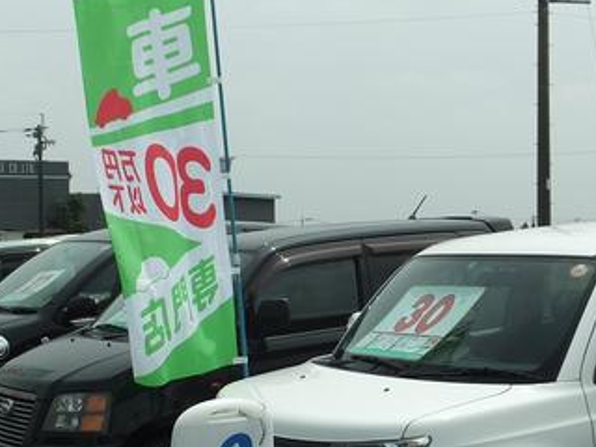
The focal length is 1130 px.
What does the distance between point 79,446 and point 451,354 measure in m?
2.45

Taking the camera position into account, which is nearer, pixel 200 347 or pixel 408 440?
pixel 408 440

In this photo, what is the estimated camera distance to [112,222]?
5.96 m

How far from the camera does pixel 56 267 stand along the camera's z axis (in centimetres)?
906

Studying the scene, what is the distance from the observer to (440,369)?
16.1ft

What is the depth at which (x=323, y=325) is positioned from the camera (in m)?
7.29

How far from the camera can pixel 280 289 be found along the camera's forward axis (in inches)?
283

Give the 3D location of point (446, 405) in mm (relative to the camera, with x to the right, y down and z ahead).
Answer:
(579, 710, 4394)

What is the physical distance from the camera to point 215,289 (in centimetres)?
599

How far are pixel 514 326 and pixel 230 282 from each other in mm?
1705

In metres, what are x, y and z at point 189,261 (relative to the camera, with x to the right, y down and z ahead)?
(-0.58, 0.20, 5.96)

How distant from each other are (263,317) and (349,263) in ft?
3.06

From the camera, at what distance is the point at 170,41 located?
19.8 feet

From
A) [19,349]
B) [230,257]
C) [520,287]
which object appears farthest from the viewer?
[19,349]

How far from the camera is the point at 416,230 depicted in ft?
26.0

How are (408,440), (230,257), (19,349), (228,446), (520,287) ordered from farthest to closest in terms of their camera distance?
(19,349), (230,257), (520,287), (408,440), (228,446)

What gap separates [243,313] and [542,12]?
17.8 m

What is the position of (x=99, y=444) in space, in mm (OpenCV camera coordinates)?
(-1129, 1255, 6323)

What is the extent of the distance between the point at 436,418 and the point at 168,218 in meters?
2.23

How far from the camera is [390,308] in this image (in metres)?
5.64

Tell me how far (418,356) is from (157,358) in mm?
1481

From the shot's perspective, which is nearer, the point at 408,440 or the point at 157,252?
the point at 408,440

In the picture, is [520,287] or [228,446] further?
[520,287]
